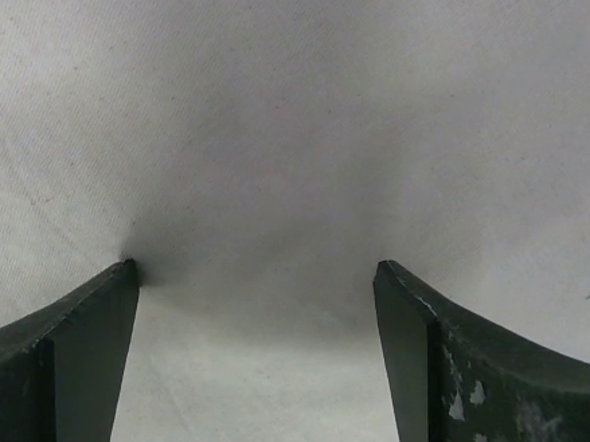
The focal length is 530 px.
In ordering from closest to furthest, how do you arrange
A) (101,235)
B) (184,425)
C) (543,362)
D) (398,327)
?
1. (543,362)
2. (398,327)
3. (101,235)
4. (184,425)

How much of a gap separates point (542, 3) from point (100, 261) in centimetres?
13.3

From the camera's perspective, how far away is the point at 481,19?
126 millimetres

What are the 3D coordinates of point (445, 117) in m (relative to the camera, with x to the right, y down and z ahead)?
(0.039, -0.027, 0.136)

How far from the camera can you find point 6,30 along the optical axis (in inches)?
4.71

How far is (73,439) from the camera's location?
3.83 inches

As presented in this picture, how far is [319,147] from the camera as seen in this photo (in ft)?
0.451

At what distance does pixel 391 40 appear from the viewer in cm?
12.7

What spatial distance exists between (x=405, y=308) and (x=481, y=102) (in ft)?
0.193

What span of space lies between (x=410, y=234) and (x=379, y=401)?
0.201 feet

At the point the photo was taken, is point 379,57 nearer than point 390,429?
Yes

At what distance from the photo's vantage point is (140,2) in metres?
0.119

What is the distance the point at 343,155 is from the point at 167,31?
0.054m

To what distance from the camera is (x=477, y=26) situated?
12.7 centimetres

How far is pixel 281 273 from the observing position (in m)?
0.153

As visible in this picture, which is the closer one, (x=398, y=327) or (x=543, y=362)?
(x=543, y=362)

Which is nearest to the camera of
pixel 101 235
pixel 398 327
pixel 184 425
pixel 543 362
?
pixel 543 362

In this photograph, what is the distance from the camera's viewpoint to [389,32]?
0.126 m

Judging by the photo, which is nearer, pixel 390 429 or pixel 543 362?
pixel 543 362

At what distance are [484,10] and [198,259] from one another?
98 millimetres

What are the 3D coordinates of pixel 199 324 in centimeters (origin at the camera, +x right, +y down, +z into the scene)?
(-2.9, 3.1, 15.8)

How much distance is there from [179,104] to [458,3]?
0.072 meters

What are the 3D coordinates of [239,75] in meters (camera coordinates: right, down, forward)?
(-0.014, -0.036, 0.128)
